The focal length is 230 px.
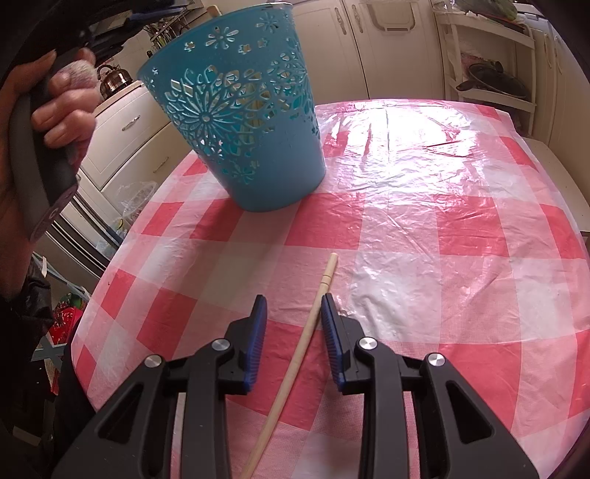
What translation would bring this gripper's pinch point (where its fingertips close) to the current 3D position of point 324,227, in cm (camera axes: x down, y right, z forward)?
(-5.1, 2.0, 3.7)

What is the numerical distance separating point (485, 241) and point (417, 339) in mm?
83

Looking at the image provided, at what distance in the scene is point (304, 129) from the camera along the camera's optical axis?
0.15 metres

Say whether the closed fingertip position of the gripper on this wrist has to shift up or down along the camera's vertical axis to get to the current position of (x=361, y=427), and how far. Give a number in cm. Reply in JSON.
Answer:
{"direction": "down", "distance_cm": 5.0}

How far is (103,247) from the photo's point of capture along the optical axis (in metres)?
0.74

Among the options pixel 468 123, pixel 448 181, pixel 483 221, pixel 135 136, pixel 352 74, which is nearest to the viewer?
pixel 483 221

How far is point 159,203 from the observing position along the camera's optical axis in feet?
0.93

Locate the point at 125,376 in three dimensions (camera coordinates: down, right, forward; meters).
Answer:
(0.113, -0.149, 0.132)

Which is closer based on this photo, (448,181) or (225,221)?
(448,181)

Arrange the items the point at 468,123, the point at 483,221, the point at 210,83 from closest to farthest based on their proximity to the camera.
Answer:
the point at 210,83 < the point at 483,221 < the point at 468,123

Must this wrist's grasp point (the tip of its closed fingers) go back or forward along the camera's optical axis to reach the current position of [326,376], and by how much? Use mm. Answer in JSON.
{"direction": "back", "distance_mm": 25}

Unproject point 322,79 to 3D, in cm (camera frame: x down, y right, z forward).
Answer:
(-78.0, 12.5, 83.7)

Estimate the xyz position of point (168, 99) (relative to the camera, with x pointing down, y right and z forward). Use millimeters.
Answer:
(-98, -85, 110)

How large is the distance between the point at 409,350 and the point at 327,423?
0.182 ft

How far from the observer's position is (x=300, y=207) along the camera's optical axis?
188 millimetres

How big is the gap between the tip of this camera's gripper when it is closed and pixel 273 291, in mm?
24

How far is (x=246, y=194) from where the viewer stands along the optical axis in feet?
0.60

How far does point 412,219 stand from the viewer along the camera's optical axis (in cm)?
14.5

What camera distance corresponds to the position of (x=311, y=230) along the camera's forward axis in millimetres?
168

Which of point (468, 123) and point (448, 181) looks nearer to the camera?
point (448, 181)

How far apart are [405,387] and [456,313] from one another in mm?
58

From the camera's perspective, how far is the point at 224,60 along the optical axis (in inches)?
3.55

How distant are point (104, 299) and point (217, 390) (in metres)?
0.25

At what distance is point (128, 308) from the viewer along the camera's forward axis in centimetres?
18.0

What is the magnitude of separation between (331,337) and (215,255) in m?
0.13

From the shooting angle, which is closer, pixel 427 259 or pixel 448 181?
pixel 427 259

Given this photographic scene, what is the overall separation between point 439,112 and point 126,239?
46.4 cm
